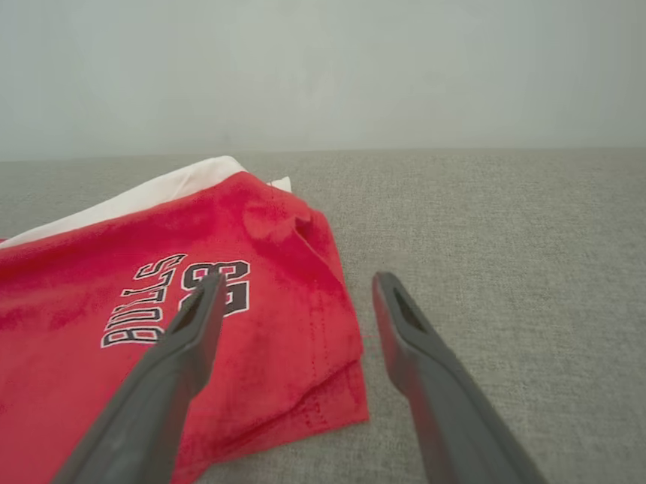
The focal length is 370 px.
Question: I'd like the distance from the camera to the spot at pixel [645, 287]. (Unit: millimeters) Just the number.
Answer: 157

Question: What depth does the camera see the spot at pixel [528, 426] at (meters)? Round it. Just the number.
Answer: 0.12

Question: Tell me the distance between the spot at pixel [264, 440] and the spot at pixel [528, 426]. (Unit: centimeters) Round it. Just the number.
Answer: 8

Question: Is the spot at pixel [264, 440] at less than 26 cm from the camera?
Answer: Yes

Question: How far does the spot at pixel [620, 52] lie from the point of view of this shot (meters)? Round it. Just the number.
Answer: 0.33

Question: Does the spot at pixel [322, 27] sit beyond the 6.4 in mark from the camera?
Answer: Yes

